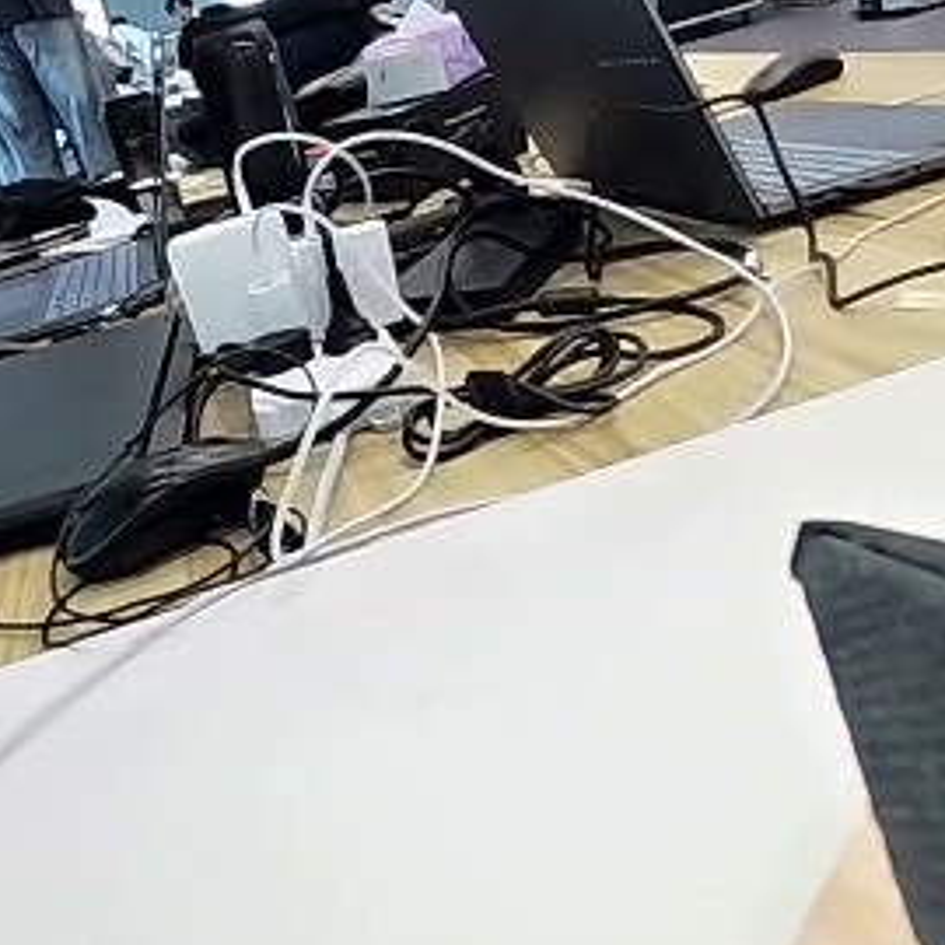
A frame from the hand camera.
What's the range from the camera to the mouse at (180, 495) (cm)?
49.7 centimeters
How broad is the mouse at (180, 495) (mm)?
50 millimeters
